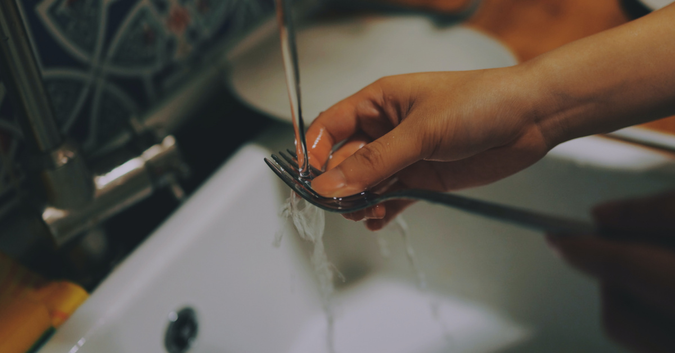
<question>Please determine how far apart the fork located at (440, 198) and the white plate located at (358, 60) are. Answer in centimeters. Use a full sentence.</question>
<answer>The actual distance between the fork located at (440, 198) and the white plate located at (358, 60) is close to 24.4 centimetres.</answer>
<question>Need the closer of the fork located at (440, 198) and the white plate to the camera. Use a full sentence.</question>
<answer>Depth-wise, of the fork located at (440, 198) and the white plate, the nearer is the fork.</answer>
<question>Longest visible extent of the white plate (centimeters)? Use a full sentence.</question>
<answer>The longest side of the white plate is approximately 23.4 centimetres.</answer>
